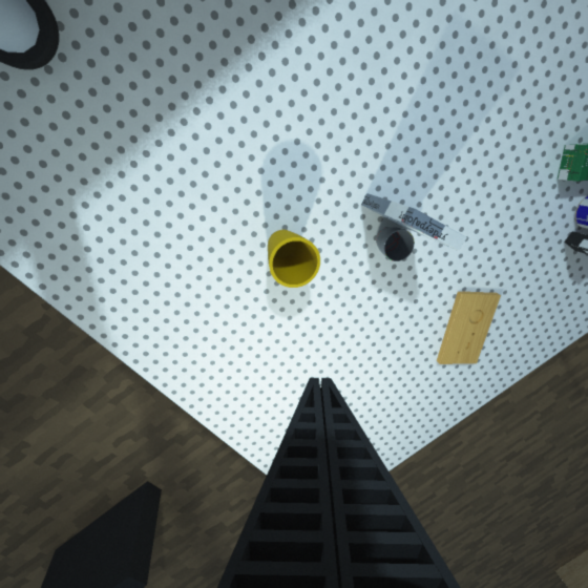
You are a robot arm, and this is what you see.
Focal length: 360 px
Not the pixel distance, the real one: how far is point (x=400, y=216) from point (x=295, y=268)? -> 17 cm
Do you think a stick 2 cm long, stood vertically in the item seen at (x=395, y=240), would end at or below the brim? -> Yes
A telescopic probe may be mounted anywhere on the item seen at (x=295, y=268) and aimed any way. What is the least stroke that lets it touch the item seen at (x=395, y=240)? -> 12 cm
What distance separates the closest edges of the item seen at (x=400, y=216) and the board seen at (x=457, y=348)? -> 19 cm
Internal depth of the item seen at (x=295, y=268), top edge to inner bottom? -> 10 cm
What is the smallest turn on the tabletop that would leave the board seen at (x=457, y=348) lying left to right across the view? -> 83 degrees
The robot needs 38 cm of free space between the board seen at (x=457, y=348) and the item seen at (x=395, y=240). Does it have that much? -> No
